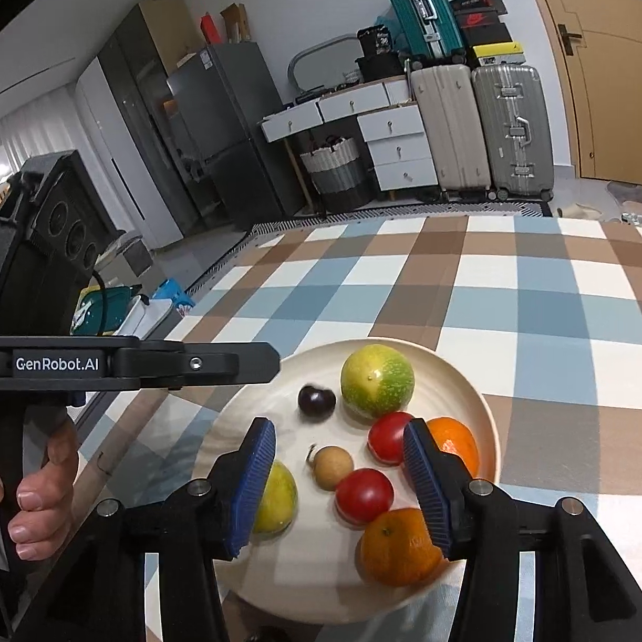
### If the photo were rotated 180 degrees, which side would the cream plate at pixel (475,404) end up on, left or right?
Left.

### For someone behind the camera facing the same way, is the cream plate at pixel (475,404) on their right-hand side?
Yes.

